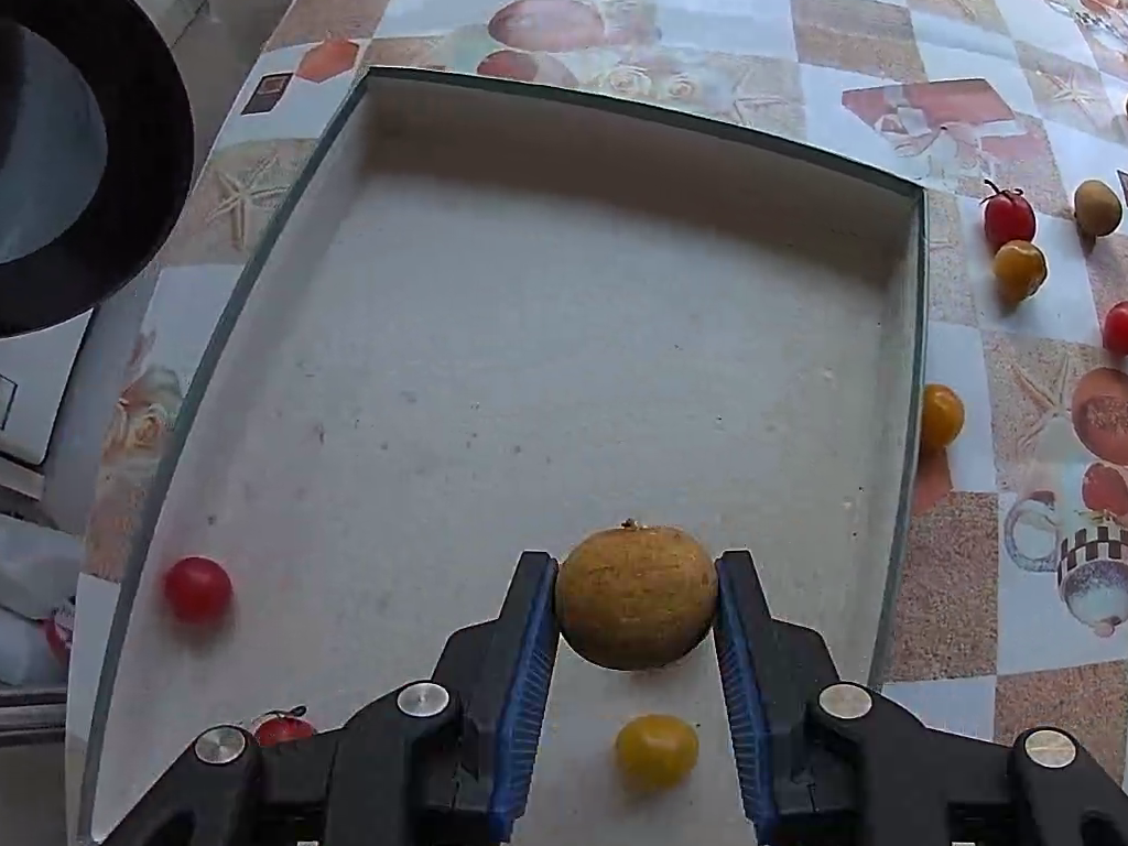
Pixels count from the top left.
is a 2.1 in opening between the fingers wide enough for the brown fruit @ (632,590)?
Yes
Does sliding the brown fruit @ (632,590) across to the tray @ (517,317) bring it closer to the camera or take it farther from the camera?
Farther
